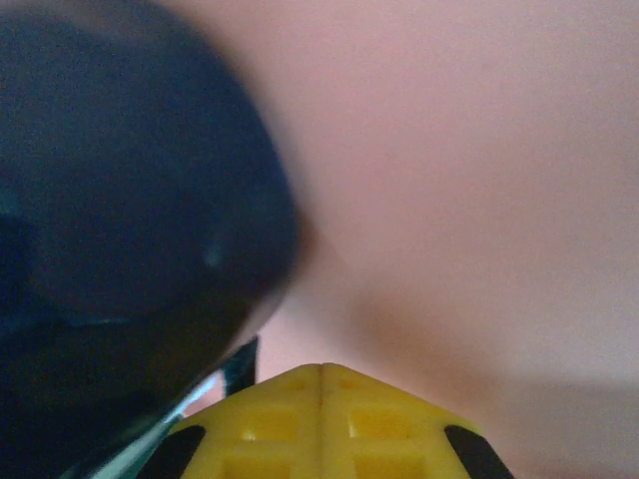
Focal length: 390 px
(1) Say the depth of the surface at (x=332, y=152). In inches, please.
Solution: 2.7
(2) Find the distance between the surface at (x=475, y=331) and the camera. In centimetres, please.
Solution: 6.9
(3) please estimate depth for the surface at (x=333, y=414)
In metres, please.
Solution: 0.067
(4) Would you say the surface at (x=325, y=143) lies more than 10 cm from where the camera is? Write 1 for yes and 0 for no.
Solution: 0
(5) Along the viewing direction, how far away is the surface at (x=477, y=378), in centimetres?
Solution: 7.5
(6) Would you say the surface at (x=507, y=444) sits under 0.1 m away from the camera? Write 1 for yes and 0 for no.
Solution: 1
